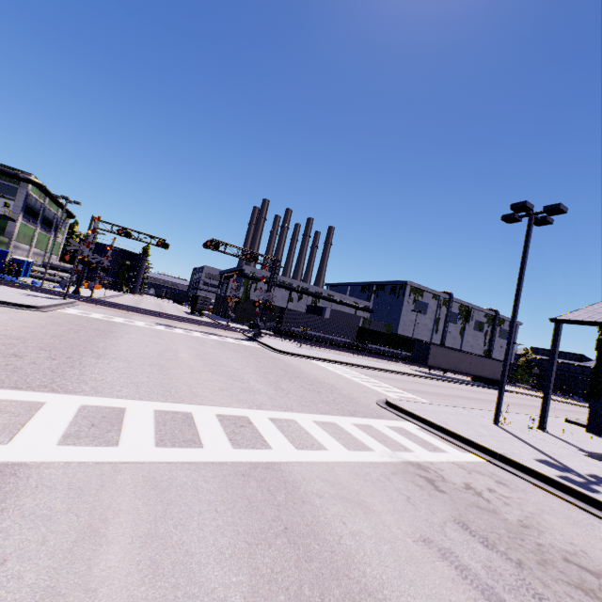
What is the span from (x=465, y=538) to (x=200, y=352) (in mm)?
13912

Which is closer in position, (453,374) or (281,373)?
(281,373)

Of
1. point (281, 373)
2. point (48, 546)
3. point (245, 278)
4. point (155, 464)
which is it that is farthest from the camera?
point (245, 278)

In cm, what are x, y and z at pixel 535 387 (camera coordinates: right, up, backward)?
(4685, -1718, -6009)

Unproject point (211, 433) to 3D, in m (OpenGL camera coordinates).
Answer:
(-1.88, -2.77, -6.31)

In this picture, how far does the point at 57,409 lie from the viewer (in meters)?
5.79

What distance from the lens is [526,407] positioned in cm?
2580

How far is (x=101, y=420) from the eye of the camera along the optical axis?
5.73m

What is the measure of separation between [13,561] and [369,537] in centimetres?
390

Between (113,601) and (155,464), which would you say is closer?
(113,601)

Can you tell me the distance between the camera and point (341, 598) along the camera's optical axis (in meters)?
3.08

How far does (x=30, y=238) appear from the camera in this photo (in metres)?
49.4

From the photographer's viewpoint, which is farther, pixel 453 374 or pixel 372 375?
pixel 453 374

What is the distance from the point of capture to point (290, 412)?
902 cm

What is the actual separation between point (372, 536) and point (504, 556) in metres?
2.05

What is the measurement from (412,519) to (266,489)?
2.38 metres

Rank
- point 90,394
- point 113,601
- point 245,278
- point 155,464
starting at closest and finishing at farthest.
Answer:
point 113,601
point 155,464
point 90,394
point 245,278

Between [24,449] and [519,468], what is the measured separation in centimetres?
1101

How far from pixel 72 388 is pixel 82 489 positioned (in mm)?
4164

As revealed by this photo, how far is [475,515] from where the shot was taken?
5387mm

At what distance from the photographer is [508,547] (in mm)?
4641

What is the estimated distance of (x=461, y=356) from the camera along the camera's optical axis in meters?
38.6

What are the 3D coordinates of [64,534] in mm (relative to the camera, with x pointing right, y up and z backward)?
(-2424, -2395, -3084)
